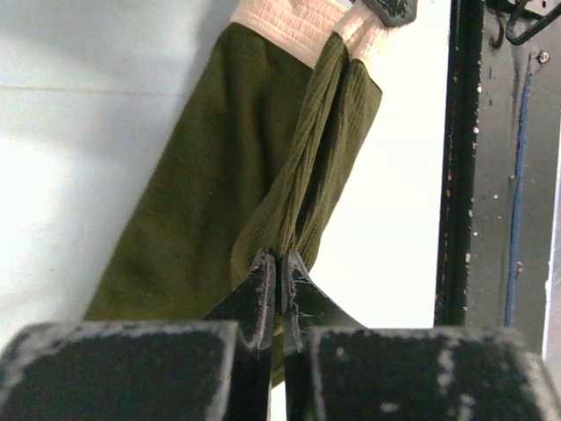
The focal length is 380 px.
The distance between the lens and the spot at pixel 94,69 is 0.173 m.
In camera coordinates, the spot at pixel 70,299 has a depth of 0.176 m.
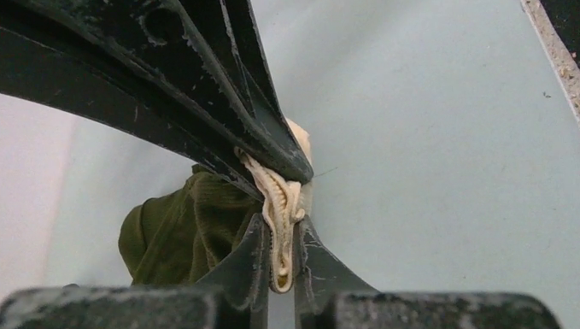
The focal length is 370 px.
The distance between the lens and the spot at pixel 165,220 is 0.252 m.
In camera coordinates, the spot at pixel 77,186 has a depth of 0.578 m.
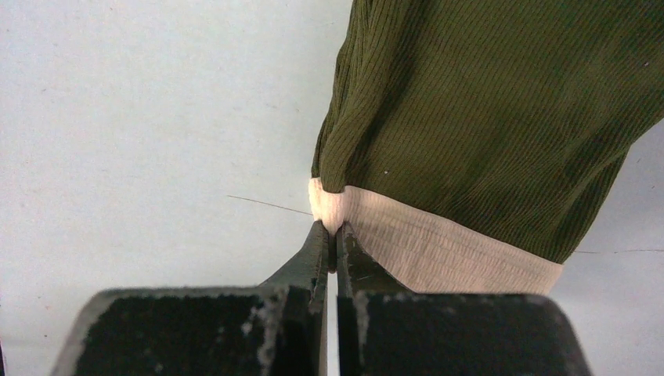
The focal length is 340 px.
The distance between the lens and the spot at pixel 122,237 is 0.145 m.
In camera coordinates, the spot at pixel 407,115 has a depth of 0.128 m.
